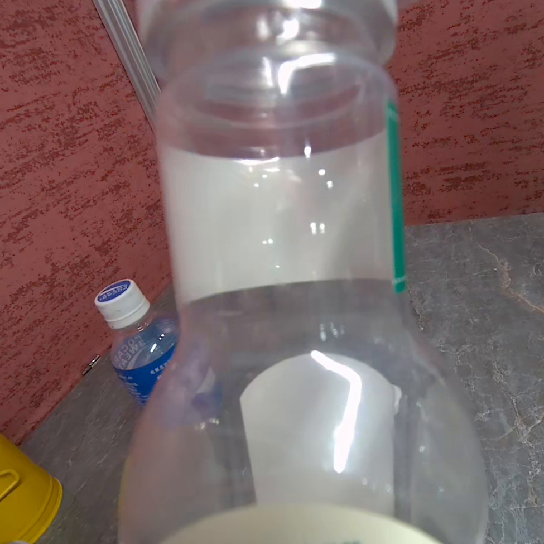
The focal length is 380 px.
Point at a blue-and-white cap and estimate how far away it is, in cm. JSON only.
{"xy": [118, 299], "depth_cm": 26.7}
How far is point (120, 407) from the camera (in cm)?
50.9
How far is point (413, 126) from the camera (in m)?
0.64
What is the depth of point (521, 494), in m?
0.30
